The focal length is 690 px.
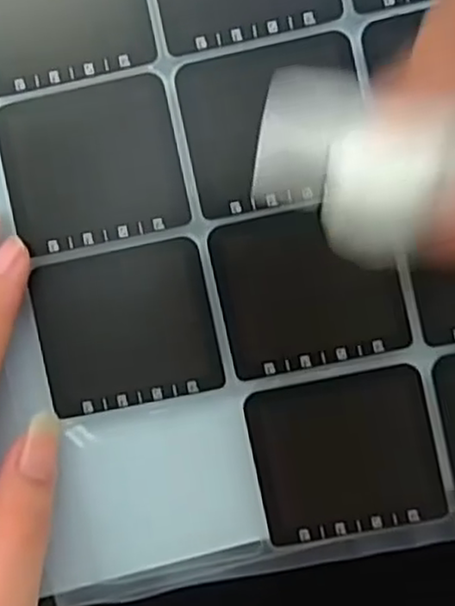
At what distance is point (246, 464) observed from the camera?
224mm

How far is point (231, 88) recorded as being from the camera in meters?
0.214

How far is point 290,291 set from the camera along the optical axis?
0.220 meters

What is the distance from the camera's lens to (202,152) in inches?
8.48

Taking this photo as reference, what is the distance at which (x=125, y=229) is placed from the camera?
21.7cm

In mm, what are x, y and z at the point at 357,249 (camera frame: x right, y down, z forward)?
(37, -16, 202)

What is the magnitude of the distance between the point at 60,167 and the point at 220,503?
0.120 metres

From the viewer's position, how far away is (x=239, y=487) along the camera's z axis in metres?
0.225

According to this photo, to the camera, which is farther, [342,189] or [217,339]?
[217,339]

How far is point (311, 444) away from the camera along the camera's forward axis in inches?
8.88

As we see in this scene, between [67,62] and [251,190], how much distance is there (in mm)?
72

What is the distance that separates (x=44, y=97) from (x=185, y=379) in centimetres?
10.1

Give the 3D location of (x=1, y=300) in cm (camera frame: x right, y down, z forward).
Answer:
(-6.8, -0.1, 20.1)

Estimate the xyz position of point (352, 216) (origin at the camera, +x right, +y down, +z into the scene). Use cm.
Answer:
(3.5, -2.5, 19.8)

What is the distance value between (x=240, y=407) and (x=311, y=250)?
0.179ft

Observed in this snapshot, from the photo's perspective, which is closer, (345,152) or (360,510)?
(345,152)

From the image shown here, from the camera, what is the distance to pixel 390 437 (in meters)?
0.226

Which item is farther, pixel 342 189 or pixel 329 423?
pixel 329 423

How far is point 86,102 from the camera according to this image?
0.213m

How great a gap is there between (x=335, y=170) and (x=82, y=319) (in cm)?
9.1
